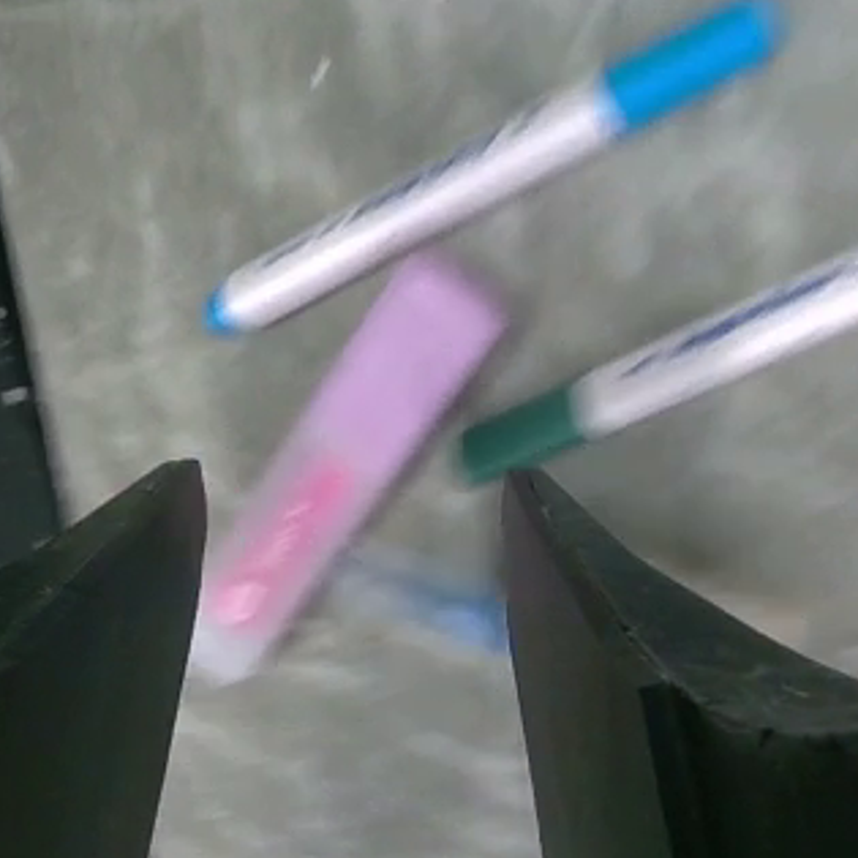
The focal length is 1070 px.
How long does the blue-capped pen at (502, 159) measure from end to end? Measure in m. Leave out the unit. 0.122
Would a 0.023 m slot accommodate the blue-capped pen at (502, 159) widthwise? yep
